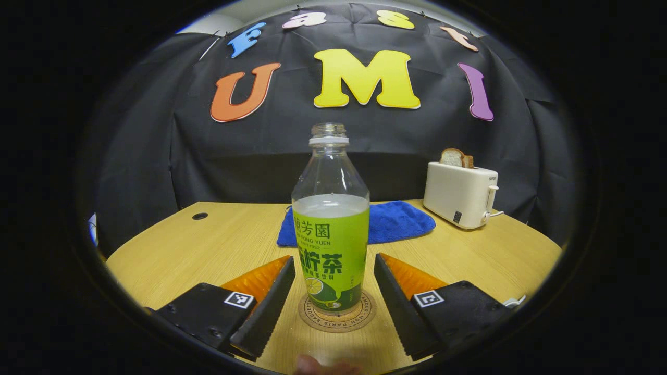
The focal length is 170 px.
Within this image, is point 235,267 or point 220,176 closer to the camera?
point 235,267

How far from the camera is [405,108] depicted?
1.435 feet

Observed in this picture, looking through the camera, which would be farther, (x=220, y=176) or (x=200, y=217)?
(x=220, y=176)

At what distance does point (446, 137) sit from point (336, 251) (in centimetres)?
59.6

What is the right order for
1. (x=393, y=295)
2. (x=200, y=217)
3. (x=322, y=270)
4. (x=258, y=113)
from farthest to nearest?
(x=258, y=113) → (x=200, y=217) → (x=322, y=270) → (x=393, y=295)

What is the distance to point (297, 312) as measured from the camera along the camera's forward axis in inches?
5.42

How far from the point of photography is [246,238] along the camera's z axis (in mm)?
292

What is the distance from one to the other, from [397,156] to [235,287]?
51.7 cm

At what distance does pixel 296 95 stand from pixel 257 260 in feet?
1.739

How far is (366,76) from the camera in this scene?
41.7 cm

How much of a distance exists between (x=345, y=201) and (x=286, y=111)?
49.3 cm

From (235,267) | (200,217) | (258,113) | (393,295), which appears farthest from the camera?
(258,113)

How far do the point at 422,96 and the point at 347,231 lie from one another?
0.590 metres

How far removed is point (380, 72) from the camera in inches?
16.07

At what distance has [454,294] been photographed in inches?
2.28

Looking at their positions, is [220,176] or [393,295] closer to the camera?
[393,295]

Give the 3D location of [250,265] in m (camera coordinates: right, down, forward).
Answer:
(-0.129, 0.130, 0.212)

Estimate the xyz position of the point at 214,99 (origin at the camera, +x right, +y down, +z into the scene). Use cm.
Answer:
(-48.3, -42.7, 44.2)

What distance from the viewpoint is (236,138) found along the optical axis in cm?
47.8

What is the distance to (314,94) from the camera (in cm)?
44.7

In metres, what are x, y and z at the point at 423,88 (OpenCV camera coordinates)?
(0.315, -0.411, 0.410)

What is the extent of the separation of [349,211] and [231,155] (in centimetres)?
55.7

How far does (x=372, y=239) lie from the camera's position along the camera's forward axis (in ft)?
0.943
